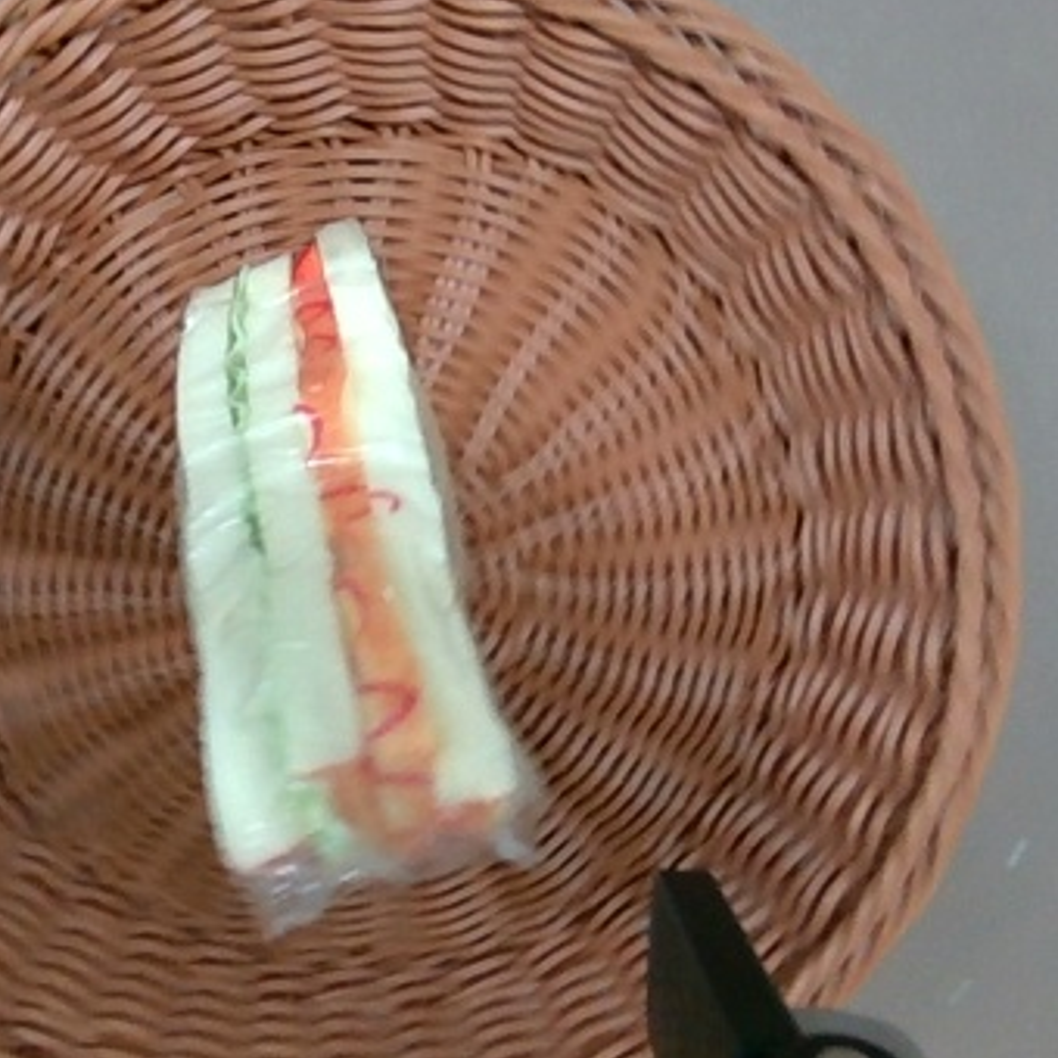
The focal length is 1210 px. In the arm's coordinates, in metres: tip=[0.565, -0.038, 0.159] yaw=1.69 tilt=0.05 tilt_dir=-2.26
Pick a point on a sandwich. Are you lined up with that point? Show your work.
Sandwich: at (325, 592)
Spot straight below the gripper: (324, 803)
Offset right in the image ≈ -0.001 m
Offset up in the image ≈ 0.029 m
Image right, in the arm's axes = (cos(yaw), sin(yaw)) = (cos(1.69), sin(1.69)) = (-0.119, 0.993)
Image up, in the arm's axes = (-sin(yaw), cos(yaw)) = (-0.993, -0.119)
Move = offset right · image right + offset up · image up = -0.001 · (-0.119, 0.993) + 0.029 · (-0.993, -0.119) = (-0.029, -0.004) m
Goal = tip + move = (0.565, -0.038) + (-0.029, -0.004) = (0.536, -0.042) m
Length of the move = √((-0.029)² + (-0.004)²) = 0.029 m
Lined up (within 0.02 m)? 0.029 ≥ 0.02, so no
